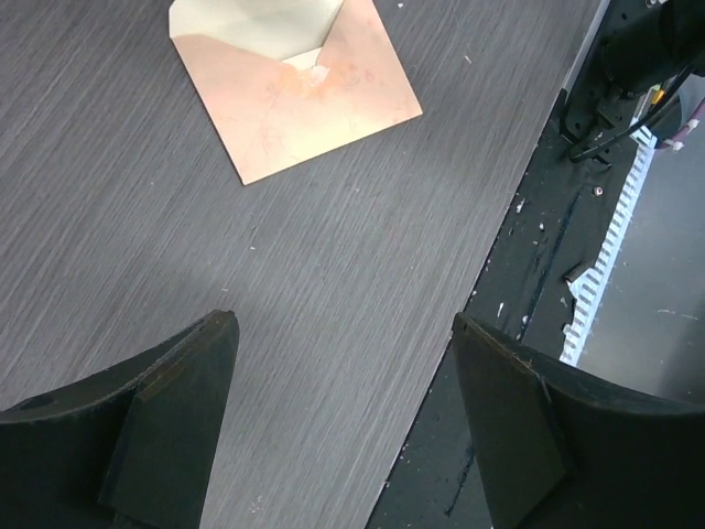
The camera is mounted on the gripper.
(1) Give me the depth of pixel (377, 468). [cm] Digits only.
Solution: 32.3
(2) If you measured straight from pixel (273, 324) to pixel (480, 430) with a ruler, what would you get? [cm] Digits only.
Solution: 20.9
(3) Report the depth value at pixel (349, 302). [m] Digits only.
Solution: 0.326
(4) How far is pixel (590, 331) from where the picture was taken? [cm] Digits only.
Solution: 39.9
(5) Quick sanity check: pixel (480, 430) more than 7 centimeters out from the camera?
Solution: yep
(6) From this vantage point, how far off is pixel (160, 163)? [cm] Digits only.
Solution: 28.8
